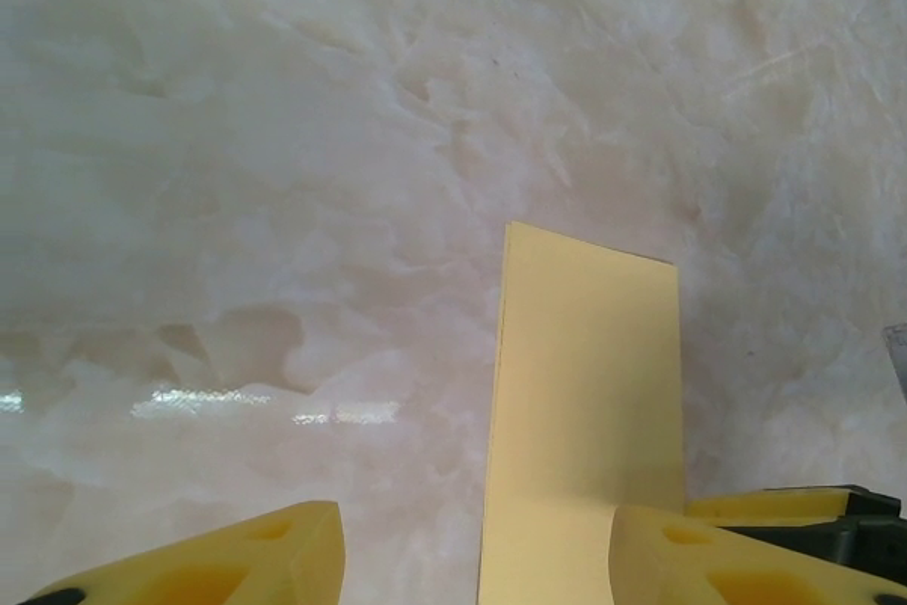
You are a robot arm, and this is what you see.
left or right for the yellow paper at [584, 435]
Right.
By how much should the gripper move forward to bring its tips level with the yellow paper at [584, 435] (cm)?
About 13 centimeters.
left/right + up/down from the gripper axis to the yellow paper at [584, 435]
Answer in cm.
Right: 4 centimeters, down: 8 centimeters.
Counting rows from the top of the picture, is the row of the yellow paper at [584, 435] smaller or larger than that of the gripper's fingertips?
Smaller.
